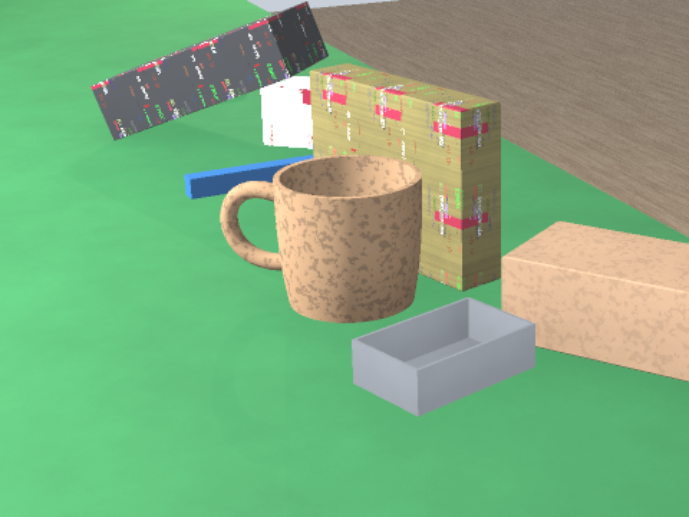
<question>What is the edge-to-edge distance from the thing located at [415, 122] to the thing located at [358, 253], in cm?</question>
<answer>1.1</answer>
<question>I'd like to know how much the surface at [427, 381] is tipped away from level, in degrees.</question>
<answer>90</answer>
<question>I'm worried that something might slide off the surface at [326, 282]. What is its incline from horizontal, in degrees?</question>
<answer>84</answer>
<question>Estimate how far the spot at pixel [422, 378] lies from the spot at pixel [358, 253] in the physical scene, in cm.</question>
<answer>11.1</answer>
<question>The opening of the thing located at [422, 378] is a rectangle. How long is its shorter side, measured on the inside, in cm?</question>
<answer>4.5</answer>
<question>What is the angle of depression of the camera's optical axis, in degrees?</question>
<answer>21</answer>
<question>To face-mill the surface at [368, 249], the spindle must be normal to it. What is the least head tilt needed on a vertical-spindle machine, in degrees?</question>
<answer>88</answer>
